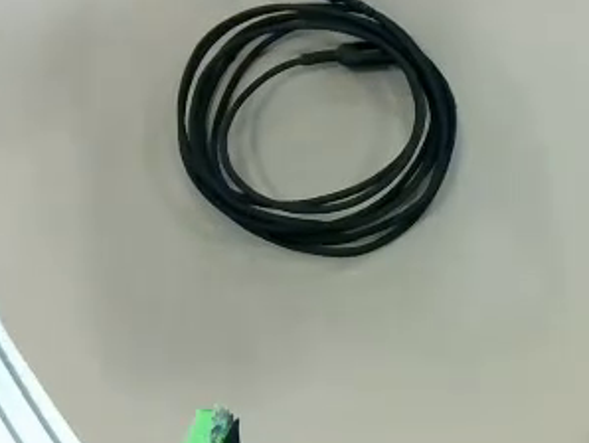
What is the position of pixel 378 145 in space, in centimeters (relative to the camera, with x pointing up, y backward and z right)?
(4.3, -39.7, 4.7)

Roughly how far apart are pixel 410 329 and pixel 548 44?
18.9 centimetres

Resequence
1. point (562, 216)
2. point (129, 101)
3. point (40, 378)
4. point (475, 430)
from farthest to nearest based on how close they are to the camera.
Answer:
point (129, 101)
point (40, 378)
point (562, 216)
point (475, 430)

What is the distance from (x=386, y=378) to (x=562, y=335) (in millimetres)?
93

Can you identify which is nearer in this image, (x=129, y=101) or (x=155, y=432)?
(x=155, y=432)

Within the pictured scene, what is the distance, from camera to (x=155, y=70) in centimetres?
44.4

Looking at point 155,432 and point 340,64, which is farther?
point 340,64

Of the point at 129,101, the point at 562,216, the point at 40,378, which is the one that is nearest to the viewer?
the point at 562,216

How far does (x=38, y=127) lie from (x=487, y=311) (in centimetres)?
30.4

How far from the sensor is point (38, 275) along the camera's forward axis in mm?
416

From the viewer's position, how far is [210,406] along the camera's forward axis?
0.37 meters

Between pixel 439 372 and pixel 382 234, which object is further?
pixel 382 234

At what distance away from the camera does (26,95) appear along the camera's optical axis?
461 mm

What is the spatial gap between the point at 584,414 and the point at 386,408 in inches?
3.96

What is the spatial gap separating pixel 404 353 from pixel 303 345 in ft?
0.17

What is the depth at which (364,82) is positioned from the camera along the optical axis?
16.18 inches

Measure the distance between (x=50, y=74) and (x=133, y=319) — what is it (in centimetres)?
18.4

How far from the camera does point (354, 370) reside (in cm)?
36.0

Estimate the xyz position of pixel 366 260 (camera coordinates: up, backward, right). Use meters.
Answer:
(-0.020, -0.377, 0.038)

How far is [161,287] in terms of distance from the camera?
396mm

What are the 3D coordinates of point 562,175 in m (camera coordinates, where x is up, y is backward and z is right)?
(0.026, -0.369, 0.145)

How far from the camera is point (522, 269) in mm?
358

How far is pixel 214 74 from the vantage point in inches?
16.64
